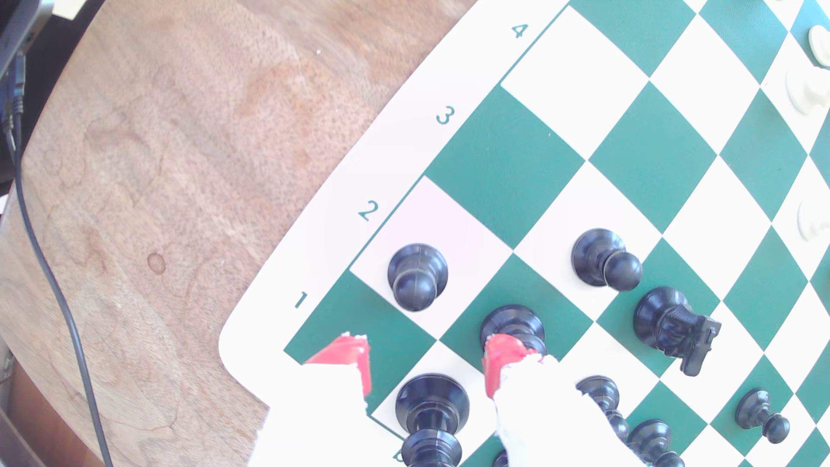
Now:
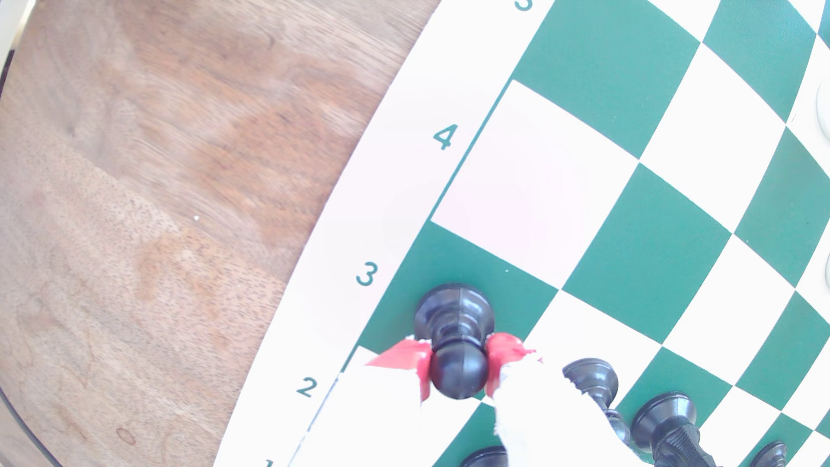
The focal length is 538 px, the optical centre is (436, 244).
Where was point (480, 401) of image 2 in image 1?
[511, 248]
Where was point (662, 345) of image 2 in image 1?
[662, 236]
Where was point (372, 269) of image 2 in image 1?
[450, 112]
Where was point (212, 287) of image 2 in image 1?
[312, 109]
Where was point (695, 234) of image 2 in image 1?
[689, 145]
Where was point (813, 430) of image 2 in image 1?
[794, 392]
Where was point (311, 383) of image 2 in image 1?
[373, 206]
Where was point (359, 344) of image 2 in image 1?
[424, 174]
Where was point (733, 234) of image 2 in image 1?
[718, 155]
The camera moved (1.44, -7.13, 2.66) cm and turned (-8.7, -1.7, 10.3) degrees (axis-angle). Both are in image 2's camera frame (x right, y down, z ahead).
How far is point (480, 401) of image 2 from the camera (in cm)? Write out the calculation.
In image 1: (511, 248)
Lens distortion: small
Without the rotation = (511, 248) rotated by (8.7, 1.7, -10.3) degrees = (520, 151)
Parallax in y = 151 - 401 = -250 px
Pixels from centre = 151 - 244 = -93 px
Depth = (focal length * move down - pixels from centre * move ahead) / parallax = (538 * (-7.13) - (-93) * 2.66) / (-250) = (-3835.94 - (-247.38)) / (-250) = -3588.56 / (-250) = 14.4 cm
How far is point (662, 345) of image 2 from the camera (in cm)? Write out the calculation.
In image 1: (662, 236)
Lens distortion: too large to triangulate
Depth by eye: about 13.6 cm
